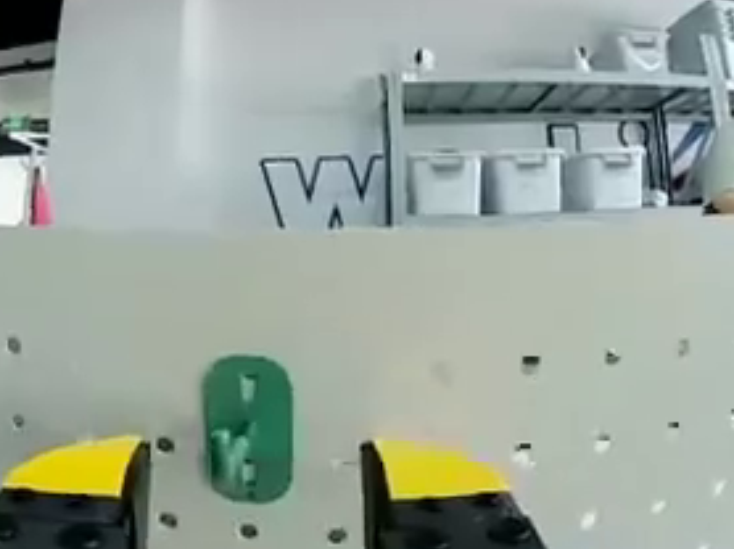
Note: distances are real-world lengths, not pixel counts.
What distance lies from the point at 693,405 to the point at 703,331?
0.075 feet

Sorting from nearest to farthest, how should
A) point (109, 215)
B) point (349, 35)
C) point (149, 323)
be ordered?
point (149, 323) < point (109, 215) < point (349, 35)

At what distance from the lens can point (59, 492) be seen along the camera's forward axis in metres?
0.079

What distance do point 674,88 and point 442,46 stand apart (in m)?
1.178

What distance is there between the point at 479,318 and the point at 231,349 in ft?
0.219

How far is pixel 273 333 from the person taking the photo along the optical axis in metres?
0.148

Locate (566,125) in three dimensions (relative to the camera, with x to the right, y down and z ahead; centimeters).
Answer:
(105.0, -71.3, 268.5)

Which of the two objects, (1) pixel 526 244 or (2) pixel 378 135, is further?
(2) pixel 378 135

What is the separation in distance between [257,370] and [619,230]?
4.22 inches

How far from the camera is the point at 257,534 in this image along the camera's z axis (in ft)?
0.493

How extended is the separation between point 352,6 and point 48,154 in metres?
1.709

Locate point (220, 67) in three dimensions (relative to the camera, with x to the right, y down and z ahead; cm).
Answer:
(-71.7, -103.8, 259.7)

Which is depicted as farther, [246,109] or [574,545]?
[246,109]

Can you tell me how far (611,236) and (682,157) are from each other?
302.9 cm

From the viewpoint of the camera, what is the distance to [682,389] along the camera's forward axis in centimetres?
15.1

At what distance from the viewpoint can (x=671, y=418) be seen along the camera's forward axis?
0.152 meters

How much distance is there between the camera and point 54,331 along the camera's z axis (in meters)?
0.147

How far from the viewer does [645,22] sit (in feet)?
8.424

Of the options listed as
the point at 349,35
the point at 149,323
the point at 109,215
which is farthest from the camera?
the point at 349,35

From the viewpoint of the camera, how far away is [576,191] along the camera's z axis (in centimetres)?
214.4

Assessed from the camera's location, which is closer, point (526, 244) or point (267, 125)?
point (526, 244)

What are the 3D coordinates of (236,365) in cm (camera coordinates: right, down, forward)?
(-3.4, 2.5, 14.7)

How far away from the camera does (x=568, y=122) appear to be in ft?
8.834
